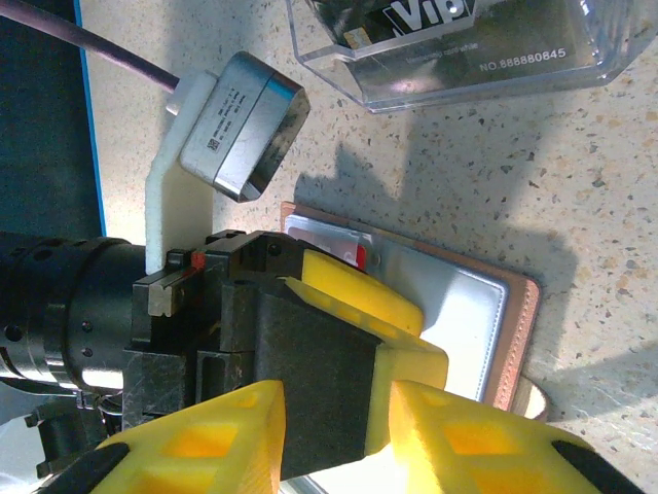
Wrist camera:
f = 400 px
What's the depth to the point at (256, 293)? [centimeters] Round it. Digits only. 11
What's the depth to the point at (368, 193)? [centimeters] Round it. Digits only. 21
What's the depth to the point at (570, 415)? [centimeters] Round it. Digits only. 15
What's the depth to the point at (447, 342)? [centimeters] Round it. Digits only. 18
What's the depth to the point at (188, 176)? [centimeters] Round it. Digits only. 13
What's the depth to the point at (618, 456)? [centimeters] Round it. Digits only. 14
